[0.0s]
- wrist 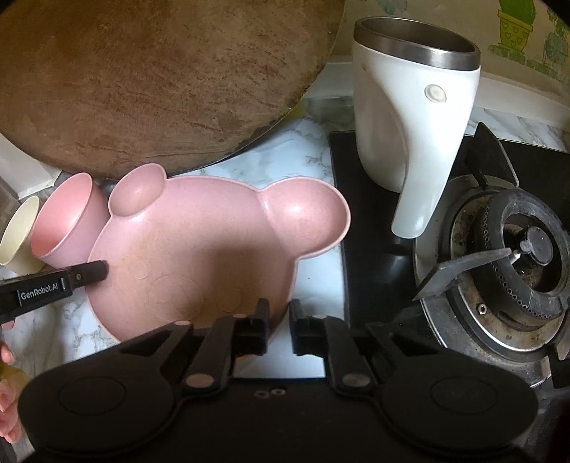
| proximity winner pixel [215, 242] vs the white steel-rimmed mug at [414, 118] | the white steel-rimmed mug at [414, 118] |
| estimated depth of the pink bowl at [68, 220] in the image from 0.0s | 26.9 cm |
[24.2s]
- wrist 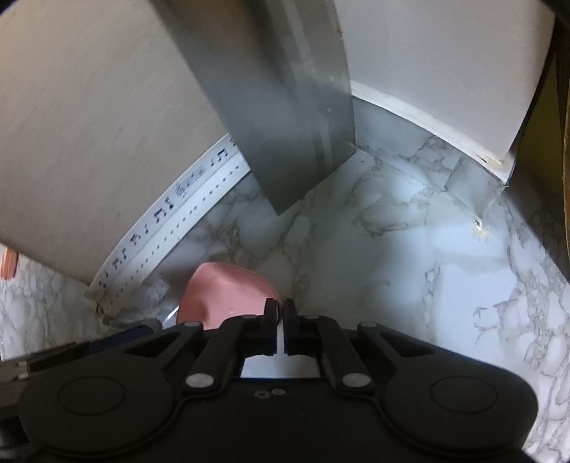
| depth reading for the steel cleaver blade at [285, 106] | 14.8 cm |
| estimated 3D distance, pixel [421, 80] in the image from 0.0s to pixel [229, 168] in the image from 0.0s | 21.5 cm |
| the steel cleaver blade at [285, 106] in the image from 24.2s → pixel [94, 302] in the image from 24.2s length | 19.3 cm |
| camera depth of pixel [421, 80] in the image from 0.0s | 10.8 cm |
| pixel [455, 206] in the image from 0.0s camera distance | 19.2 cm |
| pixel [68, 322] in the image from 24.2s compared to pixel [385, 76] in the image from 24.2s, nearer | pixel [385, 76] in the image from 24.2s |
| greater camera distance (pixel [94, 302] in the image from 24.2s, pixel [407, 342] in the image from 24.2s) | pixel [94, 302] in the image from 24.2s |
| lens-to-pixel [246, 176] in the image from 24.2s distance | 17.5 cm |
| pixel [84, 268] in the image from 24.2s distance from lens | 13.7 cm |
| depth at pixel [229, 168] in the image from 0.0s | 27.8 cm |
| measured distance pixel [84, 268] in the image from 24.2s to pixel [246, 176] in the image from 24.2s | 12.5 cm |
